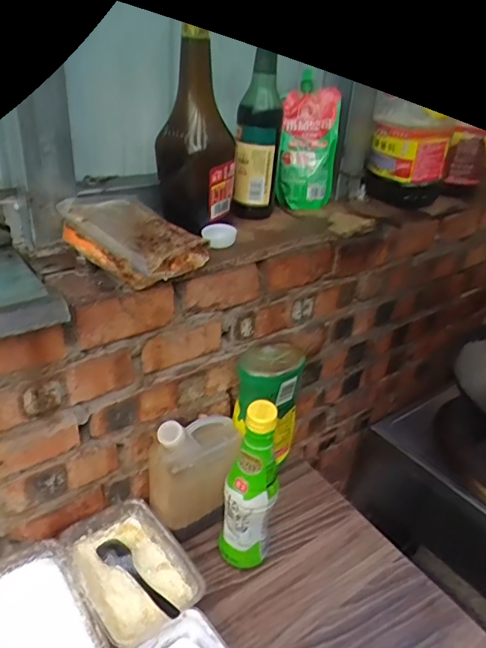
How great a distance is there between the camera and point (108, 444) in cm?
60.6

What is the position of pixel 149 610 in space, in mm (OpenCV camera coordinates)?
(-106, 325, 569)

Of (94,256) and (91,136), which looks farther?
(91,136)

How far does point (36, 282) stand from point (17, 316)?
93 mm

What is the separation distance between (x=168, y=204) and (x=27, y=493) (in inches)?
15.32

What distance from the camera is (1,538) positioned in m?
0.58

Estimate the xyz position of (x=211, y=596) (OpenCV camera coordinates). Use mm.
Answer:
(-39, 336, 620)

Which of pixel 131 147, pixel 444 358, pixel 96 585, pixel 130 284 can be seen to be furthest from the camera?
pixel 444 358

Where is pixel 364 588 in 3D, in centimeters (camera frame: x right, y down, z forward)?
(15.3, 33.5, 63.4)

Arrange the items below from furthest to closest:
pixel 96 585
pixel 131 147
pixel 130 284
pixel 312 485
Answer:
pixel 312 485 > pixel 131 147 > pixel 96 585 > pixel 130 284

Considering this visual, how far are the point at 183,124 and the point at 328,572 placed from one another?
592 millimetres

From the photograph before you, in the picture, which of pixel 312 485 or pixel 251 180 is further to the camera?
pixel 312 485

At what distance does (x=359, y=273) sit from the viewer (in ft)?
2.51

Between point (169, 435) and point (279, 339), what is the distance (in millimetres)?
211

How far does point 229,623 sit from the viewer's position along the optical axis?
0.60 meters

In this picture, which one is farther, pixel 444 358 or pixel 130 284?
pixel 444 358

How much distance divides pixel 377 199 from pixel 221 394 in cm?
43.1

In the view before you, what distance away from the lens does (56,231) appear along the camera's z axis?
1.910ft

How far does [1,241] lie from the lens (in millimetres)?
590

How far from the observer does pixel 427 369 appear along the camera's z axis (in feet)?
3.42

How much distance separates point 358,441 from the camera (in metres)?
0.98

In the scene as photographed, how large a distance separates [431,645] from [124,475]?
42.2cm

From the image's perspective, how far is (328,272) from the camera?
71.7 cm
